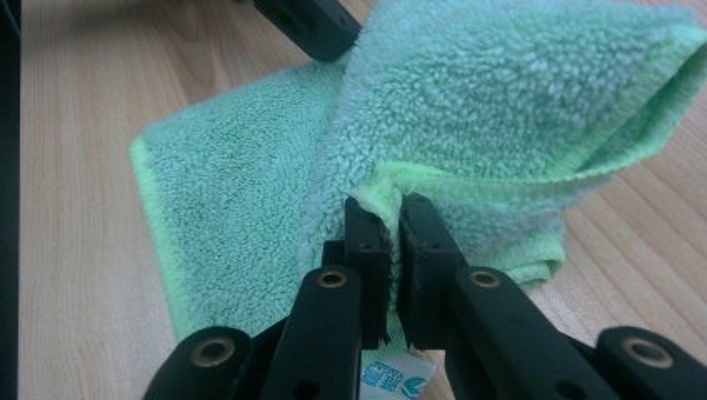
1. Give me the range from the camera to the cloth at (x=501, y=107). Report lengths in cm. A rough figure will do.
Approx. 9 centimeters.
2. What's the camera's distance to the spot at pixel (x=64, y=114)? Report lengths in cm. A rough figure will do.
Approx. 19 centimeters.
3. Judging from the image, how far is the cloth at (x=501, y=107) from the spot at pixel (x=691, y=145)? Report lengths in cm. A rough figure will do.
Approx. 10 centimeters.
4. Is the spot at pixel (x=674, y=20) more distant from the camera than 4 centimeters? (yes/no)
Yes.
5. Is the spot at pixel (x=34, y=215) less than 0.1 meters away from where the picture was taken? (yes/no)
No.
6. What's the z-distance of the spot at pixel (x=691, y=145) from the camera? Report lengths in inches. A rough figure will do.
Approx. 5 inches.
